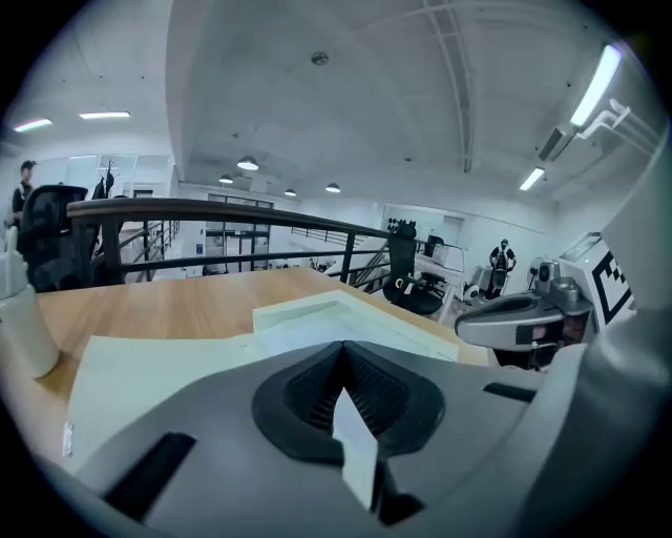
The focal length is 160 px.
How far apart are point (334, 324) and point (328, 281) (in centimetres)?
32.1

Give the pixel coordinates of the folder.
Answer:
(158,356)

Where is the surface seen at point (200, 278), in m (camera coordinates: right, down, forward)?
(-0.457, 0.042, 0.426)

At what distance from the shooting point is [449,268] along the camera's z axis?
1603mm

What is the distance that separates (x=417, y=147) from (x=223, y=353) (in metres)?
5.15

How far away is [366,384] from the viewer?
7.3cm

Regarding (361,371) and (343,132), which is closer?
(361,371)

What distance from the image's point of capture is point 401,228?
1.60m

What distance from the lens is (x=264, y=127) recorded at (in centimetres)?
290.6

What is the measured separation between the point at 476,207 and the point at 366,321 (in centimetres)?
564.0

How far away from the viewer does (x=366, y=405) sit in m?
0.07

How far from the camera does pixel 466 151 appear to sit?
2770 millimetres

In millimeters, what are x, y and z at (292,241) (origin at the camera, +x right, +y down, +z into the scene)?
(-2164, -1202, 7310)

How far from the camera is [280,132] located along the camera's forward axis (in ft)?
10.55

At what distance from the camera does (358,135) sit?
10.995 feet

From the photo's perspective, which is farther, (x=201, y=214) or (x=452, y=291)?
(x=452, y=291)

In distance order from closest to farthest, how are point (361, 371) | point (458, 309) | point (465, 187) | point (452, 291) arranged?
point (361, 371) → point (452, 291) → point (458, 309) → point (465, 187)

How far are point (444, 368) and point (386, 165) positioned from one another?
5.93 metres
